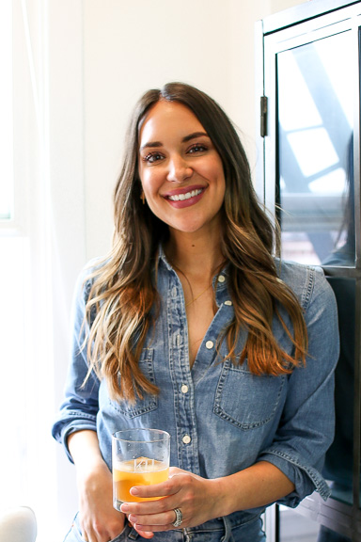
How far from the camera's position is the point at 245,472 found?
1.39 meters

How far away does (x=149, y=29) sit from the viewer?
8.22 feet

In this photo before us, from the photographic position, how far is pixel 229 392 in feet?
4.71

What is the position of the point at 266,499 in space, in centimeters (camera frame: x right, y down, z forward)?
(15, 39, 140)

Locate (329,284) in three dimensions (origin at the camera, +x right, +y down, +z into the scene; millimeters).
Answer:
(288, 28, 1607)

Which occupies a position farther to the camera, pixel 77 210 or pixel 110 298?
pixel 77 210

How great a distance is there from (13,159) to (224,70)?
71 centimetres

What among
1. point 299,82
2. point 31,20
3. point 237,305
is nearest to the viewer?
point 237,305

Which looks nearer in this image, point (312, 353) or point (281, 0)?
point (312, 353)

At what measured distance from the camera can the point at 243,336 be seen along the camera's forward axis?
57.5 inches

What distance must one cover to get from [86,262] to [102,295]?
0.85m

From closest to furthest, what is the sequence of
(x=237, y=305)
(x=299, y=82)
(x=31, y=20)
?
(x=237, y=305)
(x=299, y=82)
(x=31, y=20)

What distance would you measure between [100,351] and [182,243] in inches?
10.3

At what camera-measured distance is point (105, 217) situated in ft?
8.03

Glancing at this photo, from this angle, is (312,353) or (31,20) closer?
(312,353)

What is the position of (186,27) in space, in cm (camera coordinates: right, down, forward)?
(2, -72, 255)

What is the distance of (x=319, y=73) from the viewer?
1685 mm

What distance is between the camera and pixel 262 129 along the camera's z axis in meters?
1.83

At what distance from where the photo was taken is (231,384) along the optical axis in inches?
56.6

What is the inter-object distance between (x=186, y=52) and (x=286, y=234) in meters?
0.97

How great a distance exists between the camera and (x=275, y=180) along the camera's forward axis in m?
1.81

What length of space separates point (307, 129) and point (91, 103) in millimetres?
897

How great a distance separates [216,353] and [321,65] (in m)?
0.63
